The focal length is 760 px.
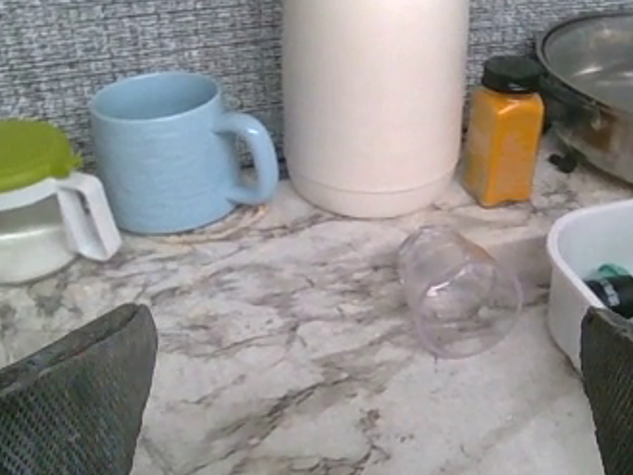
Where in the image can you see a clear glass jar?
[453, 289]

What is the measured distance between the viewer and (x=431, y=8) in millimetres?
479

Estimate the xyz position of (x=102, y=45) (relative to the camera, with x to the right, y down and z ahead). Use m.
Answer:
(-0.161, -0.146, 0.584)

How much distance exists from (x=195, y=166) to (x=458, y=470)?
26.3 cm

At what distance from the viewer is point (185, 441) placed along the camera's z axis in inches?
15.42

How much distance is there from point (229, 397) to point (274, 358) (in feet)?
0.123

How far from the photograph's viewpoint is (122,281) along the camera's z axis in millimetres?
501

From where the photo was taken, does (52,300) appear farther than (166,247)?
No

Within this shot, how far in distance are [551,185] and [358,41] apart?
0.700 feet

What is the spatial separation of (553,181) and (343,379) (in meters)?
0.278

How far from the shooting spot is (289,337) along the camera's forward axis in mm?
454

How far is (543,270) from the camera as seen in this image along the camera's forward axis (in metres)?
0.504

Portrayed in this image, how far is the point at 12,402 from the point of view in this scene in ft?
0.316

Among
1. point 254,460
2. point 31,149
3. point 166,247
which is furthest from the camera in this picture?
point 166,247

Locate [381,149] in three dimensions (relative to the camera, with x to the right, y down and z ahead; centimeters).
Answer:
(4.6, -6.1, 52.2)

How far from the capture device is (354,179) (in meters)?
0.536

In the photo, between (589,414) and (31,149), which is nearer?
(589,414)

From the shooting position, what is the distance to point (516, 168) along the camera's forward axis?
1.807 feet
